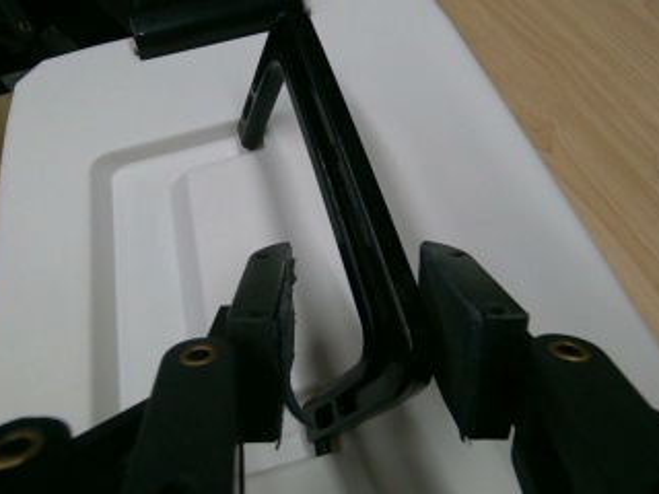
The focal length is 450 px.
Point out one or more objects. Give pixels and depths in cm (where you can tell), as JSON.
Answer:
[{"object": "raised handle", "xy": [340, 194]}, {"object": "white lid", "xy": [58, 206], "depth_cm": 14.5}]

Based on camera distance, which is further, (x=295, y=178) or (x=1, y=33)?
(x=1, y=33)

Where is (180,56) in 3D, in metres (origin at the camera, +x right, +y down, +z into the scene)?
(-0.060, -0.076, 0.177)

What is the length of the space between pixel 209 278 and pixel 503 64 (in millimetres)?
325

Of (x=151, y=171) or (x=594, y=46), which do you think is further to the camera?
(x=594, y=46)

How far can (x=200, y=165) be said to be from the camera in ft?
0.506

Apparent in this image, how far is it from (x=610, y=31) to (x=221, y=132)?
0.366m

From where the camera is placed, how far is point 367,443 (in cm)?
10.6

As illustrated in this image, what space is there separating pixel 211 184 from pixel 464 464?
0.359 feet

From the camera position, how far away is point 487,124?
0.149 meters

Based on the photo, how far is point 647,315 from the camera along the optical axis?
0.846ft

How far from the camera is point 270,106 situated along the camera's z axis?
0.142 metres

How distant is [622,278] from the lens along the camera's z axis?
0.269m

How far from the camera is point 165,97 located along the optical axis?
0.166 meters

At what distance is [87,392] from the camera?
0.374 feet

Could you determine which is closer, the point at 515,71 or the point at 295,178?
the point at 295,178

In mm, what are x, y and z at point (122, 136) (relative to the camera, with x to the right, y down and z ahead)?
(-75, -40, 159)

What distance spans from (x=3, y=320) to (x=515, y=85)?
0.356m
